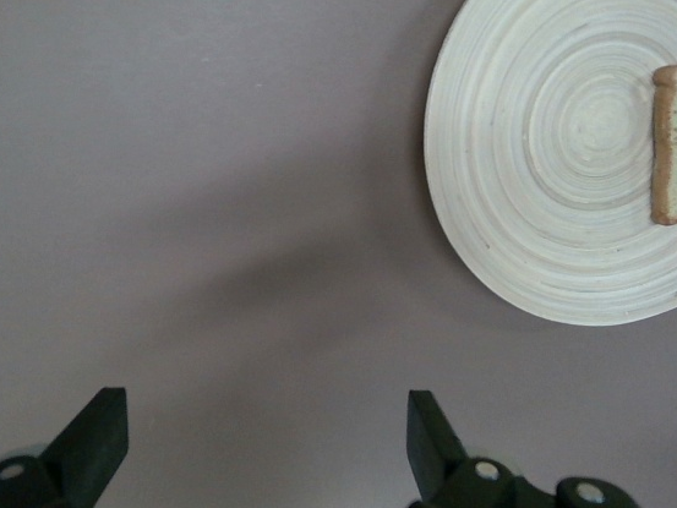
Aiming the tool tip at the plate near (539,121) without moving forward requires 18.1 cm right and 11.7 cm up.
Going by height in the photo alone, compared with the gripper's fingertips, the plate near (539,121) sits higher.
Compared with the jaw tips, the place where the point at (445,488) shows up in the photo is lower.
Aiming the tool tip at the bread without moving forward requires 27.1 cm right and 12.6 cm up.
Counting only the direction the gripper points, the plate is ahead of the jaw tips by 18.5 cm.
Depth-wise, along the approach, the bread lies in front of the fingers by 17.9 cm.
